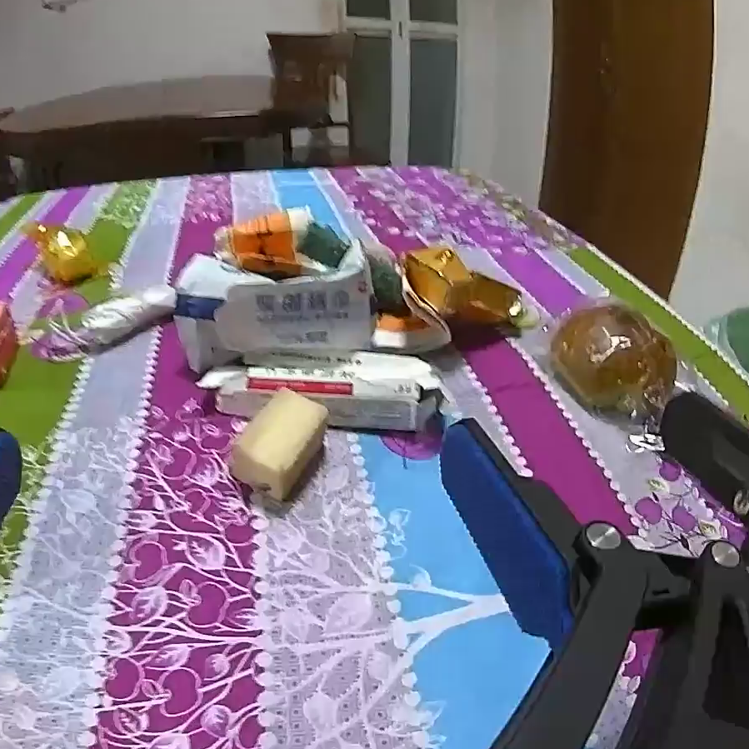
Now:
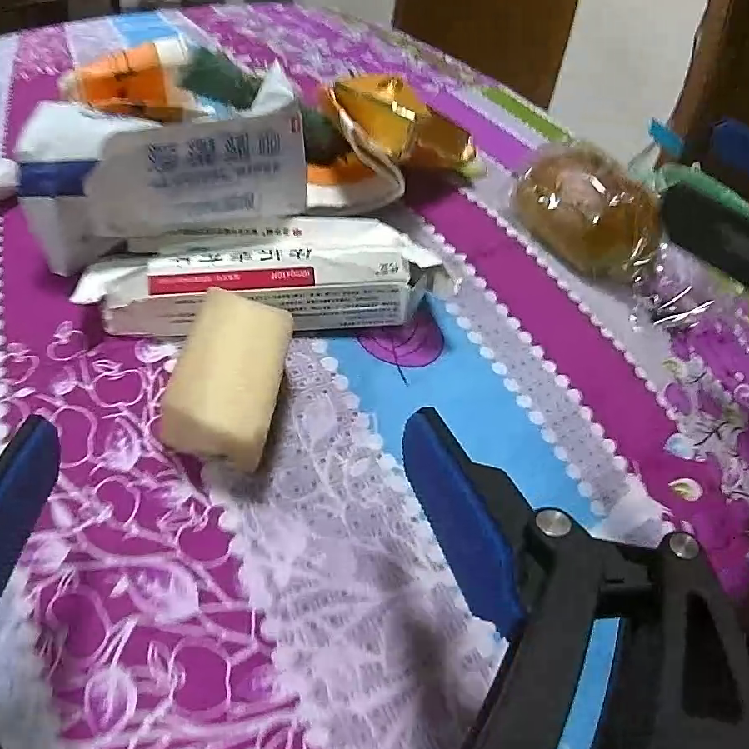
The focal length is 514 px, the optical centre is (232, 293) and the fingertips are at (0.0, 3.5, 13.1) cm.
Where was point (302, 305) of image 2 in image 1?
[343, 408]
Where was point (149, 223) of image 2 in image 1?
[255, 345]
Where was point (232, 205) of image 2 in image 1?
[312, 339]
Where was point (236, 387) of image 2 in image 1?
[280, 444]
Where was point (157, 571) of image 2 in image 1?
[205, 542]
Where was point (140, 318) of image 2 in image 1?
[239, 404]
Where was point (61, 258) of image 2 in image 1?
[196, 359]
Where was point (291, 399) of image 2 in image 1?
[321, 465]
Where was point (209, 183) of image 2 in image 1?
[296, 323]
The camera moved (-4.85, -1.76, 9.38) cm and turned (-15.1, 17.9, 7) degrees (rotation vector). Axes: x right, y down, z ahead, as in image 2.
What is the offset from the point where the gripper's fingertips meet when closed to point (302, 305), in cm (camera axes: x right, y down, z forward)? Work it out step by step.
Same point in image 1: (343, 408)
Lens distortion: small
Without the rotation = (343, 408) rotated by (15.1, -17.9, -7) degrees = (184, 265)
Disparity in x = 184 − 302 = -118 px
Pixels from centre = 184 − 232 = -48 px
Depth = (focal length × move right − pixels from centre × move ahead) / disparity = (514 × (-4.85) − (-48) × 9.38) / (-118) = (-2492.9 − (-450.24)) / (-118) = -2042.66 / (-118) = 17.3 cm
Right of the camera = (x − centre x) × depth / focal length = (302 − 232) × 17.3 / 514 = 2.4 cm
Down from the camera = (y − centre y) × depth / focal length = (305 − 293) × 17.3 / 514 = 0.4 cm
From the fingertips = (right, down, depth) − fingertips = (2.4, 0.4, 17.3) − (0.0, 3.5, 13.1) = (2.4, -3.1, 4.2) cm
Between the fingers? no
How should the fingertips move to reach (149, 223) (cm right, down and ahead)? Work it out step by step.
Same point in image 1: (255, 345)
Lens distortion: small
Without the rotation = (255, 345) rotated by (15.1, -17.9, -7) degrees = (88, 214)
Disparity in x = 88 − 149 = -61 px
Pixels from centre = 88 − 232 = -144 px
Depth = (focal length × move right − pixels from centre × move ahead) / disparity = (514 × (-4.85) − (-144) × 9.38) / (-61) = (-2492.9 − (-1350.72)) / (-61) = -1142.18 / (-61) = 18.7 cm
Right of the camera = (x − centre x) × depth / focal length = (149 − 232) × 18.7 / 514 = -3.0 cm
Down from the camera = (y − centre y) × depth / focal length = (223 − 293) × 18.7 / 514 = -2.5 cm
From the fingertips = (right, down, depth) − fingertips = (-3.0, -2.5, 18.7) − (0.0, 3.5, 13.1) = (-3.0, -6.0, 5.6) cm
Between the fingers? no
